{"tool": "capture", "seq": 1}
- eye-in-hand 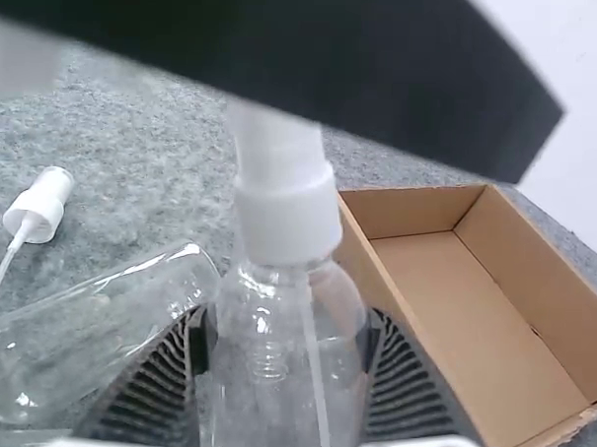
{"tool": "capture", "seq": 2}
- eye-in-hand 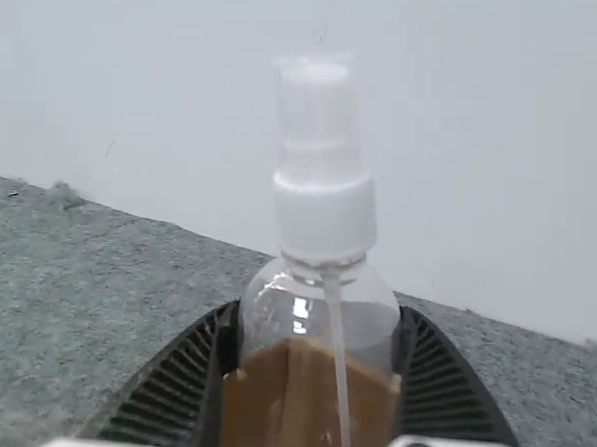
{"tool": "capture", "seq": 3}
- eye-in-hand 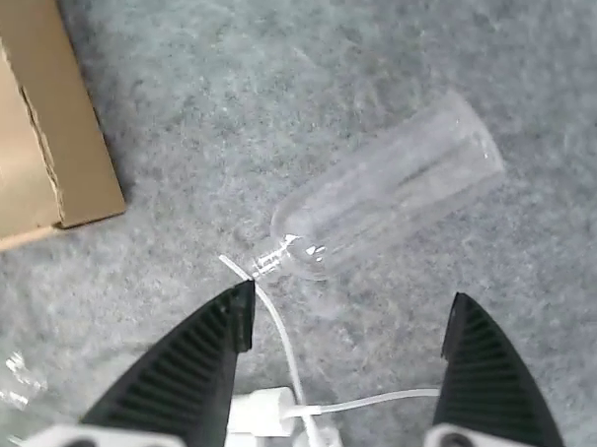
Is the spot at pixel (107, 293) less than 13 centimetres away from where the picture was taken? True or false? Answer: False
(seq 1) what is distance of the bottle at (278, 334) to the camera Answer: 11 centimetres
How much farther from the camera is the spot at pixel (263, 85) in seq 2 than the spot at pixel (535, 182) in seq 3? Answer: 12 centimetres
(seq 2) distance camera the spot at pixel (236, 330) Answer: 11 centimetres
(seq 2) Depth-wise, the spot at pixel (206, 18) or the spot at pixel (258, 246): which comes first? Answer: The spot at pixel (206, 18)
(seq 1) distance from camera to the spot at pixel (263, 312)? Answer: 11 centimetres
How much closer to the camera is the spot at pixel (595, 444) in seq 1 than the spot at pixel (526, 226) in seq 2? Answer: 6 centimetres
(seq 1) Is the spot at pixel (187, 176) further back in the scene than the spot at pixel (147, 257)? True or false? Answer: True
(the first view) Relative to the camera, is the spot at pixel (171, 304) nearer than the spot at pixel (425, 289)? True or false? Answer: True
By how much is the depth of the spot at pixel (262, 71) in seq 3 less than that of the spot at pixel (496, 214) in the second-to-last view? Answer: 9 centimetres
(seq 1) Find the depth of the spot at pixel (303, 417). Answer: 12 centimetres
